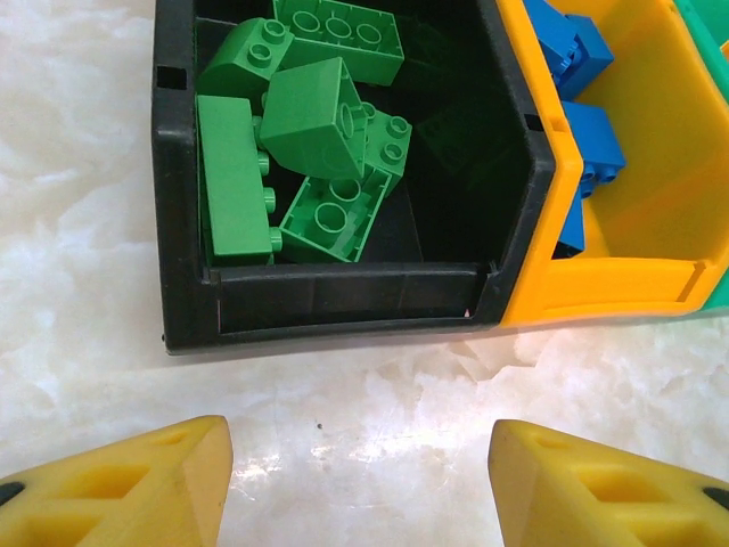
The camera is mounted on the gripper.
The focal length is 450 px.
(1) Which is closer: the yellow-orange bin @ (615, 286), the black bin @ (343, 299)?
Solution: the black bin
(2) So how far away from us is the point at (627, 447) in this picture? Give it in cm. No need to be exact. Write numbers in words.
Solution: twenty-one centimetres
(3) camera to the point at (398, 269) distance pls
Give it in cm. No need to be exact. Write numbers in words.
Solution: fifteen centimetres
(4) What's the distance from my viewpoint to the point at (99, 473)? Give it in cm. No need to be exact. Write numbers in words.
Solution: seven centimetres
(5) What depth does the camera see the point at (691, 229) at? Give it in cm. No need to be exact. Write numbers in words.
Solution: twenty-one centimetres
(6) depth check: the point at (201, 283) beyond the point at (695, 337)? Return a boolean.
Solution: false
(7) Quick one: depth of the point at (68, 45)? Give it in cm. No need to be exact. Write numbers in words.
Solution: nineteen centimetres
